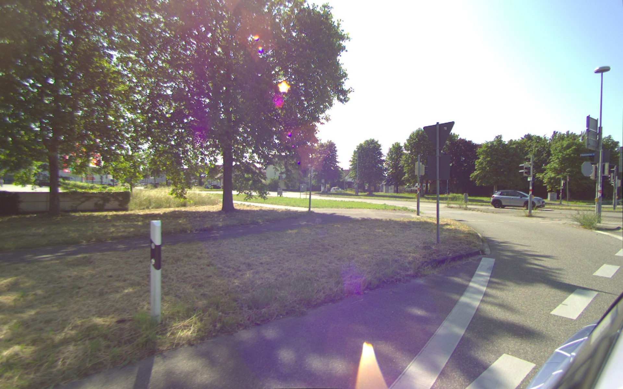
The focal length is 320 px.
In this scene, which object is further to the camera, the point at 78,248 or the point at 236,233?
the point at 236,233

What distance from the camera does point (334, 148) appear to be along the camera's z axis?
6957 centimetres

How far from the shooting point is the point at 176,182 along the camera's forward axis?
22.4 metres

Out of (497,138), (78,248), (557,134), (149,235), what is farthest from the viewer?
(557,134)

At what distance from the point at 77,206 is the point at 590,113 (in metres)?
32.2

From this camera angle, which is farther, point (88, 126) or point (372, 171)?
point (372, 171)

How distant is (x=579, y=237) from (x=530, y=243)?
2948mm

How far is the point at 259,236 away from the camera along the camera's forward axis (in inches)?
386

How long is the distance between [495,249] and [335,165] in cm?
6171

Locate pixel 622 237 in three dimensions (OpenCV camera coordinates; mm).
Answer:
(10330, 1471, 10555)

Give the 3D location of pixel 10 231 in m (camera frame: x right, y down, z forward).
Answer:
(-10.70, 1.42, 11.62)

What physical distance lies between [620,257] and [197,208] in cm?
2197

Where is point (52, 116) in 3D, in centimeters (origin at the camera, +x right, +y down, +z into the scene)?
(-1084, -304, 1367)

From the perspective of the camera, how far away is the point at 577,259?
699 cm

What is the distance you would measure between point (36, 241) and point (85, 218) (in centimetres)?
882

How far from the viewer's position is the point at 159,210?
2265 cm

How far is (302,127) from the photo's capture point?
17.8 meters

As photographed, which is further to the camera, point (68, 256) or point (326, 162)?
point (326, 162)

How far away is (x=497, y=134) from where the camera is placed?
50.5m

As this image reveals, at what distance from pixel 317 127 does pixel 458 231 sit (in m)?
12.3

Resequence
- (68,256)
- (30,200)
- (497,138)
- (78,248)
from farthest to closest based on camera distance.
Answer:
1. (497,138)
2. (30,200)
3. (78,248)
4. (68,256)

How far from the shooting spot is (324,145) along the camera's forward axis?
70832 millimetres

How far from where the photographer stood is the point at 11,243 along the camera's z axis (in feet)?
28.2
